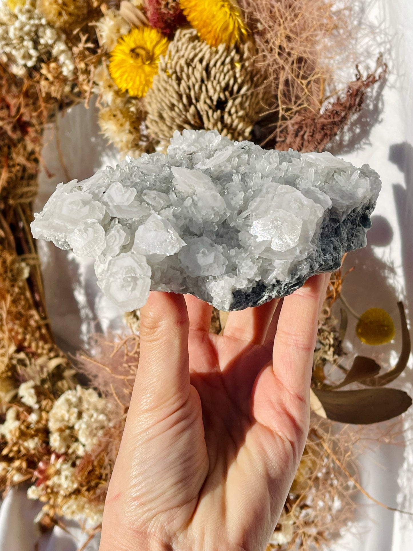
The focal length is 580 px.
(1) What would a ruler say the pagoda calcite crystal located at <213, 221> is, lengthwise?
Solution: ~12.9 centimeters
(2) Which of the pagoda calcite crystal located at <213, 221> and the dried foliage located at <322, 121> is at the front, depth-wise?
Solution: the pagoda calcite crystal
